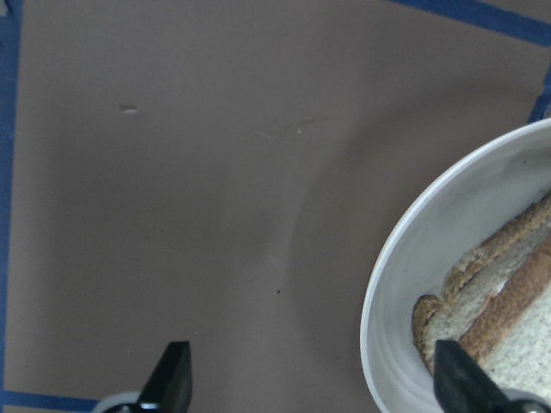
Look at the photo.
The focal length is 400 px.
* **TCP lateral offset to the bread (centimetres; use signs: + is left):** -9
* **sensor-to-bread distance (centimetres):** 18
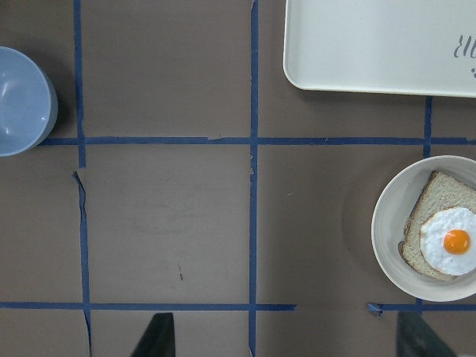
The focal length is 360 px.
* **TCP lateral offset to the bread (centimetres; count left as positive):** -24
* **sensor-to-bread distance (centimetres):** 49
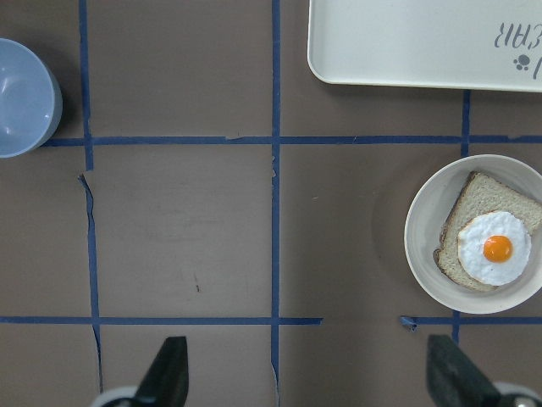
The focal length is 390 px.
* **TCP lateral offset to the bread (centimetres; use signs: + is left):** -25
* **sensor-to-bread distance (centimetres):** 49
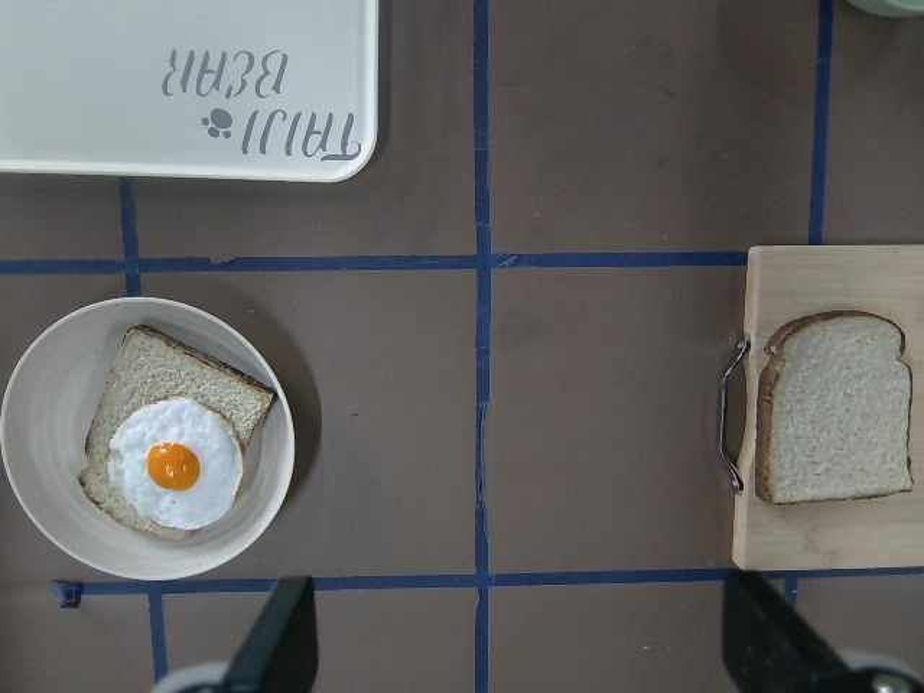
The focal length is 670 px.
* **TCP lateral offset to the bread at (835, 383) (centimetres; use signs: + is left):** -24
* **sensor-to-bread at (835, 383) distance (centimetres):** 46
